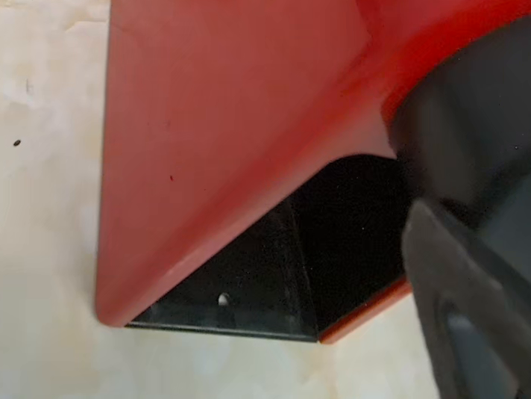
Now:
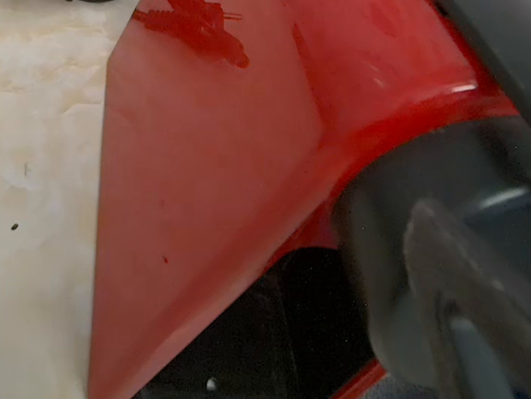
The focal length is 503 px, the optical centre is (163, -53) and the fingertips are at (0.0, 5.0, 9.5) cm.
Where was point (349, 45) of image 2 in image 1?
out of view
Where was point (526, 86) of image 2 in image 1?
out of view
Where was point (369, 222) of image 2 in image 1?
[443, 124]
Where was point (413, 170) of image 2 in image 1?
[508, 62]
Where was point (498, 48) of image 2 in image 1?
out of view
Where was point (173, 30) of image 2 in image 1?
out of view
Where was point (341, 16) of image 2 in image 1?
out of view
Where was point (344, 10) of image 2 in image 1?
out of view
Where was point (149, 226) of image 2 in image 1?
[156, 147]
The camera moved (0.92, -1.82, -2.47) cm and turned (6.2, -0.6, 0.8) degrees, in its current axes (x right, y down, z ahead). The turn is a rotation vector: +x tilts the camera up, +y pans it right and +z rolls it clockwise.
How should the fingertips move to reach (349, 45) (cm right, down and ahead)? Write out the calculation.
Match in image 1: out of view, so can't triangulate
Depth ~ 12.8 cm
Right of the camera ~ 4.7 cm
Down from the camera ~ 2.3 cm
Offset = (right, down, depth) - fingertips = (4.7, 2.3, 12.8) - (0.0, 5.0, 9.5) = (4.7, -2.7, 3.3) cm
Between the fingers? no
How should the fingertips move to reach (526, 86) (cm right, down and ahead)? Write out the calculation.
Match in image 1: out of view, so can't triangulate
Depth ~ 9.9 cm
Right of the camera = (x - centre x) * depth / focal length = (526 - 163) * 9.9 / 503 = 7.1 cm
Down from the camera = (y - centre y) * depth / focal length = (86 - (-53)) * 9.9 / 503 = 2.7 cm
Offset = (right, down, depth) - fingertips = (7.1, 2.7, 9.9) - (0.0, 5.0, 9.5) = (7.1, -2.3, 0.4) cm
Between the fingers? no
